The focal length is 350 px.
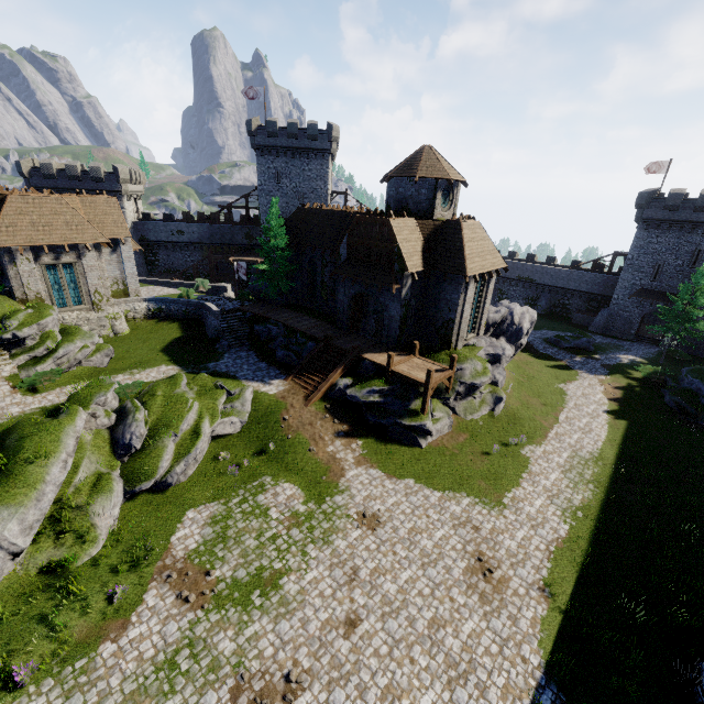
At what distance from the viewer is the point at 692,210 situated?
3797 cm

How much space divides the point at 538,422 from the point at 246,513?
20603 mm

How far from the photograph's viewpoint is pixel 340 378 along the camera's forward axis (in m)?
23.9

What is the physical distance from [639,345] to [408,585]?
44.3m

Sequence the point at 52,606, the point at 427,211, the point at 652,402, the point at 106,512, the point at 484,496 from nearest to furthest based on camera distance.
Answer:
the point at 52,606 < the point at 106,512 < the point at 484,496 < the point at 427,211 < the point at 652,402

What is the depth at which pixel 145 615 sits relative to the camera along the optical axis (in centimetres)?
1272

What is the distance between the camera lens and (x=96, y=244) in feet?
92.0

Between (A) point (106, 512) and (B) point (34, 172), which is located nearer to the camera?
(A) point (106, 512)

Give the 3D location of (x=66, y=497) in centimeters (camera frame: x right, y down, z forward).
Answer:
(-1246, 636, 1537)

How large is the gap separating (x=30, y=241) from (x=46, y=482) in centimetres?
1996

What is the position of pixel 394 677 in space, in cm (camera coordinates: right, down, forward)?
(138, 1061, 1149)

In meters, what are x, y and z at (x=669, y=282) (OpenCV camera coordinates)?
(37.05, -8.15, 41.09)

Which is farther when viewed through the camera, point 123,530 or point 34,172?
point 34,172

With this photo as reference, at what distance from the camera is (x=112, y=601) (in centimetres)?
1292

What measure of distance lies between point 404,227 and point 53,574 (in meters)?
25.2

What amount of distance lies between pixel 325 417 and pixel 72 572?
44.2 feet

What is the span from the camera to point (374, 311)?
36.8 metres

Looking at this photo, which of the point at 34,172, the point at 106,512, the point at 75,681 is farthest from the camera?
the point at 34,172

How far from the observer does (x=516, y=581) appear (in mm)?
14656

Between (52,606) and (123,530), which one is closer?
(52,606)

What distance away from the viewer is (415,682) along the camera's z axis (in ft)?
37.5

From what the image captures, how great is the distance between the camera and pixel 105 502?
1580 cm

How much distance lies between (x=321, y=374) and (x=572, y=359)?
2836cm
